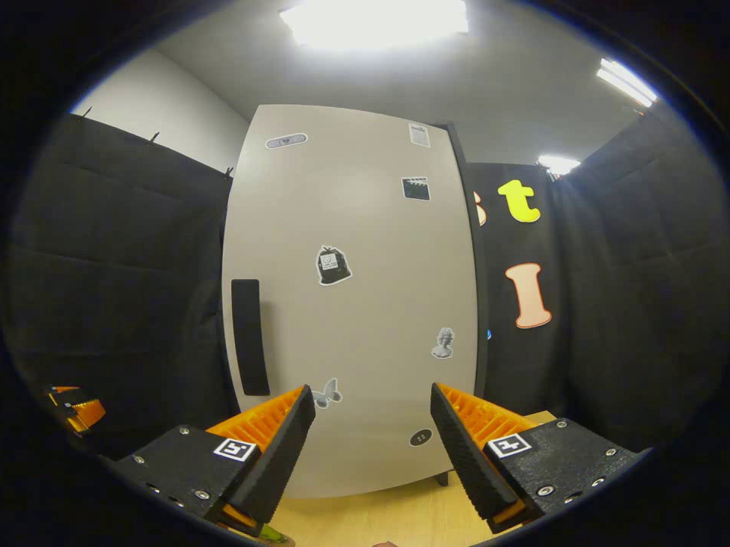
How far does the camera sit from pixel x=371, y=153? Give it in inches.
approximately 12.6 in
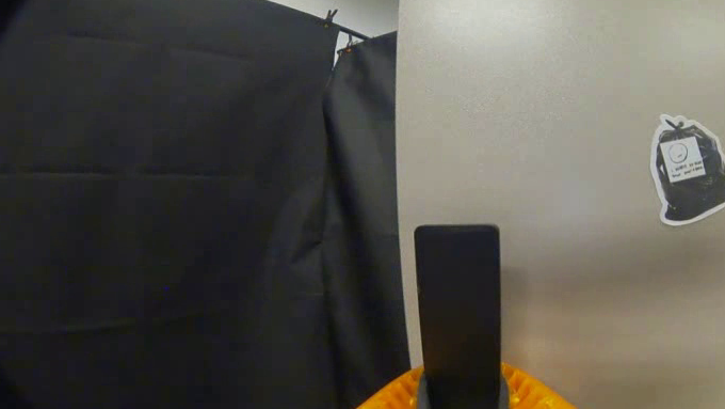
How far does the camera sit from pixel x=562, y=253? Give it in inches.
approximately 5.5 in
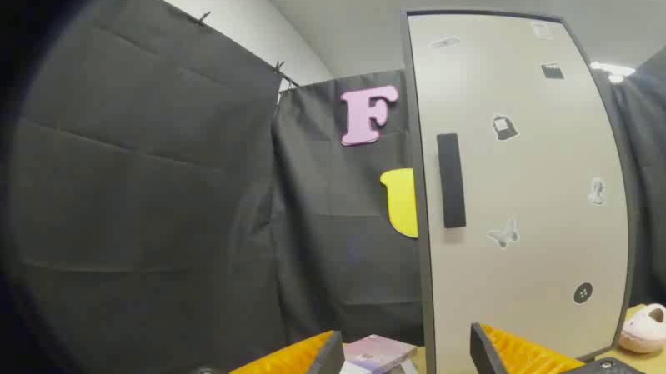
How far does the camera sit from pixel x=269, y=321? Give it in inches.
approximately 36.0 in
